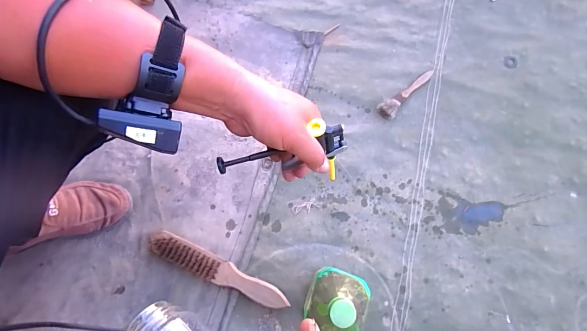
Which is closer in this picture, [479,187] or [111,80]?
[111,80]

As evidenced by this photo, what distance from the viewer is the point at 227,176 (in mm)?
646

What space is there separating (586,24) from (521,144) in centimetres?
33.9

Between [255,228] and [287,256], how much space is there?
2.98 inches

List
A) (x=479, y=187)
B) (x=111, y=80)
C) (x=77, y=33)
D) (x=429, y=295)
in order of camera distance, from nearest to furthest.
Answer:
(x=77, y=33) → (x=111, y=80) → (x=429, y=295) → (x=479, y=187)

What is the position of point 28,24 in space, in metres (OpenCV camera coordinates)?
(-0.189, -0.101, 0.238)

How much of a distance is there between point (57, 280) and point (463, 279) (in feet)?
2.324

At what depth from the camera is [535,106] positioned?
0.677 meters

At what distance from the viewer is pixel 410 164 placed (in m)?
0.649

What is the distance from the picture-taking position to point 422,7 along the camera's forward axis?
75.9 centimetres

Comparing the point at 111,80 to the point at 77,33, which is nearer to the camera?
the point at 77,33

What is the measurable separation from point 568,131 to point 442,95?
0.248 m

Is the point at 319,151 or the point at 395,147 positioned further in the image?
the point at 395,147

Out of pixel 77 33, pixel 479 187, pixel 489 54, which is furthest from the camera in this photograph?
pixel 489 54

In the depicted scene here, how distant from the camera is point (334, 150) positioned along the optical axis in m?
0.402

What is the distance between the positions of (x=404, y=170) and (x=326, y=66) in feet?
0.915

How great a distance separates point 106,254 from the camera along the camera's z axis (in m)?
0.594

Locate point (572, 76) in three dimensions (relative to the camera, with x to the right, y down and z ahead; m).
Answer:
(0.580, -0.185, 0.694)

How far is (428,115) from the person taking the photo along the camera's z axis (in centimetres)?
68.2

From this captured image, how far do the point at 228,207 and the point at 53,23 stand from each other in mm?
430

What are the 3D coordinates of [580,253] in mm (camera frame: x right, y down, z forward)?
(508, 156, 590)

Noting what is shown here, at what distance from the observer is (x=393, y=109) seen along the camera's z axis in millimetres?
670

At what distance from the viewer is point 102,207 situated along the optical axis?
59.3cm
